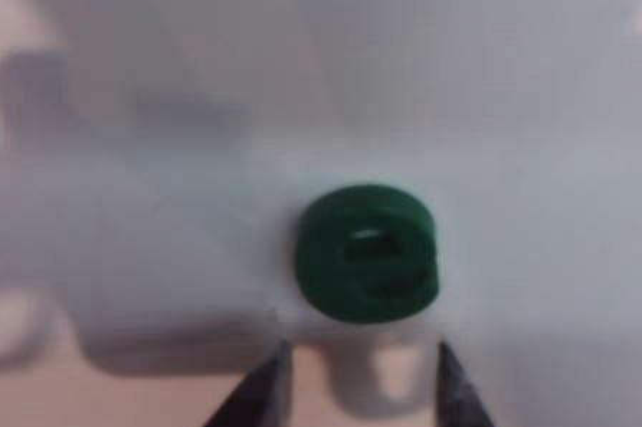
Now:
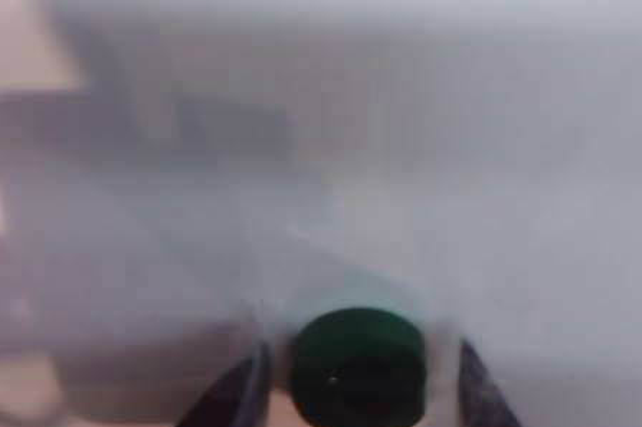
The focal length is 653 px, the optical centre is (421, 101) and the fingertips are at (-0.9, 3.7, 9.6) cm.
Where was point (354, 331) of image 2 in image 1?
[358, 205]
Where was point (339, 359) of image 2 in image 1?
[345, 234]
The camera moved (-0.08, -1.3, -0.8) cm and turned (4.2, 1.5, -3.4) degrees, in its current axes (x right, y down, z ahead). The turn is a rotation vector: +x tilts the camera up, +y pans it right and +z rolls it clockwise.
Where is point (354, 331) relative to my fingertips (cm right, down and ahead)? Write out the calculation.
In image 1: (358, 205)
Lens distortion: small
Without the rotation = (358, 205) rotated by (-4.2, -1.5, 3.4) degrees = (332, 251)
Shift in y = 251 - 331 = -80 px
Pixels from centre = 251 - 101 = 150 px
Depth = (focal length * move down - pixels from centre * move ahead) / shift = (653 * (-1.3) - 150 * (-0.8)) / (-80) = (-848.9 - (-120)) / (-80) = -728.9 / (-80) = 9.1 cm
Right of the camera = (x - centre x) * depth / focal length = (354 - 421) * 9.1 / 653 = -0.9 cm
Down from the camera = (y - centre y) * depth / focal length = (331 - 101) * 9.1 / 653 = 3.2 cm
From the fingertips = (right, down, depth) - fingertips = (-0.9, 3.2, 9.1) - (-0.9, 3.7, 9.6) = (0.0, -0.5, -0.5) cm
Between the fingers? yes
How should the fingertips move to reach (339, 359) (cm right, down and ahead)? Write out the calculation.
In image 1: (345, 234)
Lens distortion: small
Without the rotation = (345, 234) rotated by (-4.2, -1.5, 3.4) degrees = (317, 280)
Shift in y = 280 - 359 = -79 px
Pixels from centre = 280 - 101 = 179 px
Depth = (focal length * move down - pixels from centre * move ahead) / shift = (653 * (-1.3) - 179 * (-0.8)) / (-79) = (-848.9 - (-143.2)) / (-79) = -705.7 / (-79) = 8.9 cm
Right of the camera = (x - centre x) * depth / focal length = (339 - 421) * 8.9 / 653 = -1.1 cm
Down from the camera = (y - centre y) * depth / focal length = (359 - 101) * 8.9 / 653 = 3.5 cm
From the fingertips = (right, down, depth) - fingertips = (-1.1, 3.5, 8.9) - (-0.9, 3.7, 9.6) = (-0.2, -0.2, -0.7) cm
Between the fingers? yes
